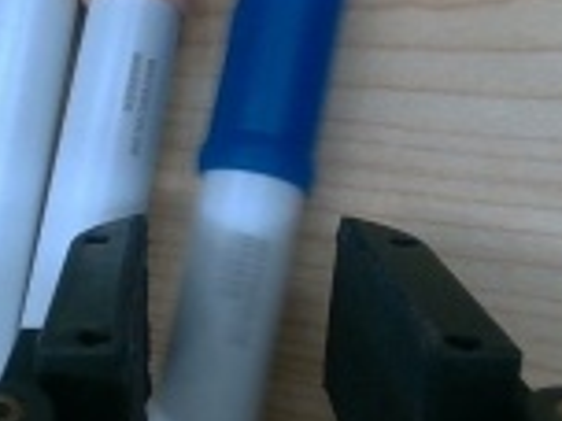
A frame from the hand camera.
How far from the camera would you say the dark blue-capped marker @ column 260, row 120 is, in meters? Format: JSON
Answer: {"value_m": 0.113}
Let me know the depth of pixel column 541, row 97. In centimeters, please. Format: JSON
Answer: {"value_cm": 12.9}
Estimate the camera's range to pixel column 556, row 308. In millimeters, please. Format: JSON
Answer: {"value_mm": 121}
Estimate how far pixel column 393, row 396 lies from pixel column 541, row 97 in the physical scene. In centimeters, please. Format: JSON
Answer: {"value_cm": 6.7}
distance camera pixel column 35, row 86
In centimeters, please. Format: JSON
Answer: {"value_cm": 11.7}
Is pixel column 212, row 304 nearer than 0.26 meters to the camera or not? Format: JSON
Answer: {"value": true}
